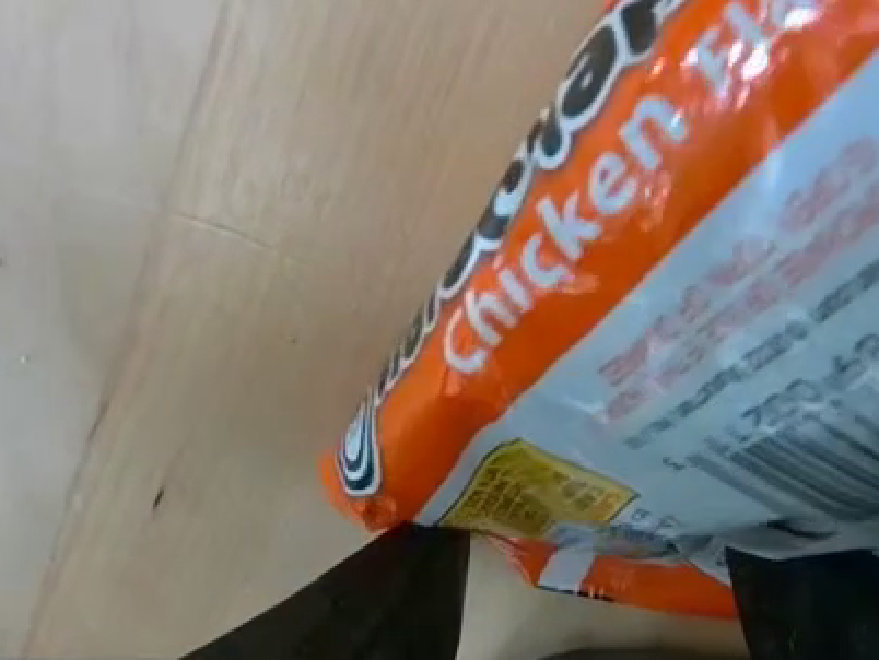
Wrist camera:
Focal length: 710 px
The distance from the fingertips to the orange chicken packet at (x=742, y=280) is 6.5 cm.
